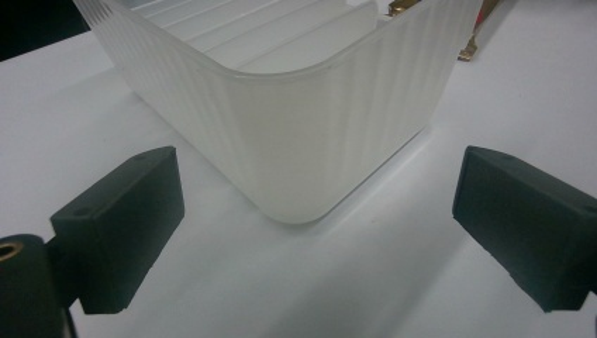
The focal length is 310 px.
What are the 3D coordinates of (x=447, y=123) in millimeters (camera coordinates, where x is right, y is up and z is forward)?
(100, 31, 205)

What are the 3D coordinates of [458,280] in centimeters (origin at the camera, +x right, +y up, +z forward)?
(7.0, -4.9, 13.4)

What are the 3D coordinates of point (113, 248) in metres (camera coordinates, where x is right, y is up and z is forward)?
(-0.042, -0.018, 0.069)

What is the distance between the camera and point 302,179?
12.2 cm

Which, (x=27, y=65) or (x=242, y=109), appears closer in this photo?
(x=242, y=109)

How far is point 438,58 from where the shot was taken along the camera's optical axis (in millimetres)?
142

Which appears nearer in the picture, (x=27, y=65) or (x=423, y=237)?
(x=423, y=237)

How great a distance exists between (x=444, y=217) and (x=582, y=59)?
0.210 metres

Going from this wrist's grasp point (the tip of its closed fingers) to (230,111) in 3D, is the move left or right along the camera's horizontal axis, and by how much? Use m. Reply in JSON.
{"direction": "left", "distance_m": 0.033}

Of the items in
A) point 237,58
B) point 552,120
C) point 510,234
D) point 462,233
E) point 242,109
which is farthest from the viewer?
point 237,58

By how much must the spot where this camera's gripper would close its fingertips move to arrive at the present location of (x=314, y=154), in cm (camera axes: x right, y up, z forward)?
(-0.4, 0.7, 0.0)

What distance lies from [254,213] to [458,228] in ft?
0.344

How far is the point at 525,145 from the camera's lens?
0.185 meters

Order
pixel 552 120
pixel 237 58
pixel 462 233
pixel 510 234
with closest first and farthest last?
pixel 510 234, pixel 462 233, pixel 552 120, pixel 237 58

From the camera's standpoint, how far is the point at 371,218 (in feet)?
0.522

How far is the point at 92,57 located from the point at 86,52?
0.050ft

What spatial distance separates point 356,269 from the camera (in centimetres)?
14.1

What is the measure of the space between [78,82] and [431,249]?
0.325m

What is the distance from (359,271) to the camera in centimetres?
14.0

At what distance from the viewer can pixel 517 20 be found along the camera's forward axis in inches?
11.96

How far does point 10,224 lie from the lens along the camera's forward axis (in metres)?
0.175

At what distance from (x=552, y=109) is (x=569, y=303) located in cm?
20.1

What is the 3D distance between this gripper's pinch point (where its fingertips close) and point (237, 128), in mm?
36

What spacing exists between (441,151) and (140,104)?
0.231m

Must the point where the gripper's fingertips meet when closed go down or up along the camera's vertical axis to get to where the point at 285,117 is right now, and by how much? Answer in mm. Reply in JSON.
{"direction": "up", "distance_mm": 18}

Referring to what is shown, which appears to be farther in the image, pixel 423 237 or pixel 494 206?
pixel 423 237

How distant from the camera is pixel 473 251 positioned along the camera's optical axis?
5.60 inches
